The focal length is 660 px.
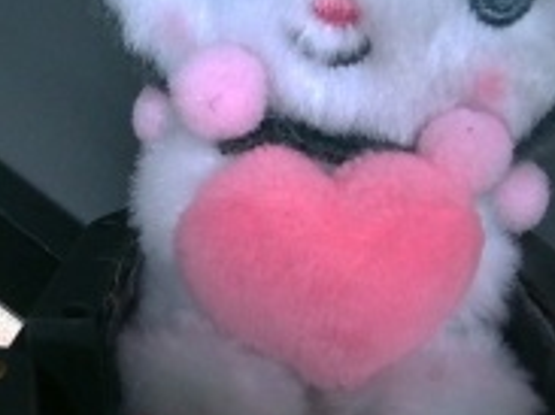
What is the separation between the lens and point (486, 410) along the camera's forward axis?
0.063 m

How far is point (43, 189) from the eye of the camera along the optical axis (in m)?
0.124

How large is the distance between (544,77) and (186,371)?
4.4 centimetres

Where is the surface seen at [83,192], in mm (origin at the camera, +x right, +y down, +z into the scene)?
(-37, -3, 124)

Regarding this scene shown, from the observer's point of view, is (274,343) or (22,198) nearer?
(274,343)

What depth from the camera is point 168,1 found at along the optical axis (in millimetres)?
64

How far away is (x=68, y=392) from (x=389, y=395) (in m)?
0.032

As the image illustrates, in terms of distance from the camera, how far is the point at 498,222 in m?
0.074

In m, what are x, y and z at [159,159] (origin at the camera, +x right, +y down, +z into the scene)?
(-0.013, -0.005, 0.072)

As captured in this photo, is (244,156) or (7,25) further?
(7,25)

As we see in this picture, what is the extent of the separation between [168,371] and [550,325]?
41 mm

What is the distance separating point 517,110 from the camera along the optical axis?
0.065 metres

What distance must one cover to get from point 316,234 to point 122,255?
0.095 ft

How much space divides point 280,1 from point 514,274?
43 millimetres

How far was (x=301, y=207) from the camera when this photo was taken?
0.198 feet

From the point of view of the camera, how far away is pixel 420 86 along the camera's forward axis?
63 millimetres

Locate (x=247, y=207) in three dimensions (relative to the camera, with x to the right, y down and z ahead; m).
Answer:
(-0.003, 0.000, 0.061)

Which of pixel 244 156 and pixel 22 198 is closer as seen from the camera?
pixel 244 156

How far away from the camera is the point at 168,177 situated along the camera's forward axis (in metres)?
0.070

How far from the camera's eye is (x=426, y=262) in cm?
6.2
